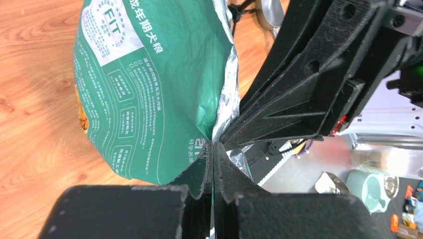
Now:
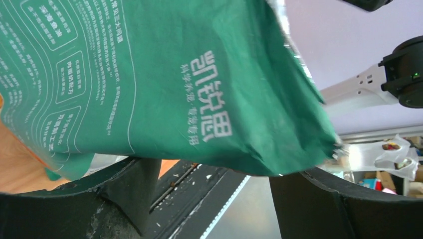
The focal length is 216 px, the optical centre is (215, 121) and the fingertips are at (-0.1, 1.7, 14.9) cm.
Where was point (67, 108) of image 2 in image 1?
[124, 144]
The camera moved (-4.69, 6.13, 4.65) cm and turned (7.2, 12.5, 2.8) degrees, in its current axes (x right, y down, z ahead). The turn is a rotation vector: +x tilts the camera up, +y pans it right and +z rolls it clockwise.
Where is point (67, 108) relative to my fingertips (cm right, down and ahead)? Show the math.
In image 1: (124, 144)
Lens distortion: small
Without the rotation = (124, 144) rotated by (-7.2, -12.5, -2.8) degrees = (61, 183)
Disparity in y = 183 - 108 = 75 px
Pixels from centre = 183 - 121 = 62 px
Depth = (focal length * move down - pixels from centre * move ahead) / disparity = (216 * 6.13 - 62 * 4.65) / 75 = (1324.08 - 288.3) / 75 = 1035.78 / 75 = 13.8 cm
Right of the camera = (x - centre x) * depth / focal length = (67 - 215) * 13.8 / 216 = -9.5 cm
Down from the camera = (y - centre y) * depth / focal length = (108 - 121) * 13.8 / 216 = -0.8 cm
From the fingertips = (right, down, depth) - fingertips = (-9.5, -0.8, 13.8) - (-0.1, 1.7, 14.9) = (-9.4, -2.5, -1.1) cm
Between the fingers? no
